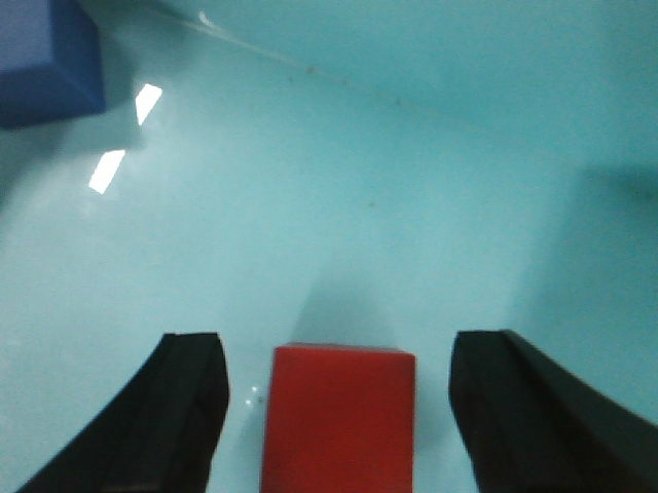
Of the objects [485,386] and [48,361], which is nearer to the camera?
[485,386]

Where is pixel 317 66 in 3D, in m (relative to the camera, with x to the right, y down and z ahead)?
(-0.004, -0.059, 0.184)

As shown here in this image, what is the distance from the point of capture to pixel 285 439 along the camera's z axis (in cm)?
11.2

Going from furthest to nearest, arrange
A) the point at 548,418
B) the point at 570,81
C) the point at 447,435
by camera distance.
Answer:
the point at 447,435, the point at 570,81, the point at 548,418

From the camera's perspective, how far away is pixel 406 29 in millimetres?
146

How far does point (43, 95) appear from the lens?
16.3 cm

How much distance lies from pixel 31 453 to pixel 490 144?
18.2 cm

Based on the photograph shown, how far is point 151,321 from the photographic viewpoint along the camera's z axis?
0.168 m

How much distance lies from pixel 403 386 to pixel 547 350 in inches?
2.86

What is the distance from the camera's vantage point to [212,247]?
0.567 feet

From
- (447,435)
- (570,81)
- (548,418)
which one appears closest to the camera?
(548,418)

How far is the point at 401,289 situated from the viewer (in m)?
0.170

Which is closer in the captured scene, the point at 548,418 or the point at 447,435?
the point at 548,418

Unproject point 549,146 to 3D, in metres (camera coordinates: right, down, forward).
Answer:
(0.074, -0.028, 0.173)

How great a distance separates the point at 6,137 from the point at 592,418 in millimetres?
194

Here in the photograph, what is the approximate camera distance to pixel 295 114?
0.183 meters

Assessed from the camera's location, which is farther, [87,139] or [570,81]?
[87,139]

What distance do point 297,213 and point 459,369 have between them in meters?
0.088

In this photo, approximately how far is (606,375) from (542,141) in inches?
3.10

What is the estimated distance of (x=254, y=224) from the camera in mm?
174

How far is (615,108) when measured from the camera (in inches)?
5.60

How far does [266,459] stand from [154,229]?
0.092m

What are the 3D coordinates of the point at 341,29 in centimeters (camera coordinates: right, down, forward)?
(0.4, -6.2, 15.9)
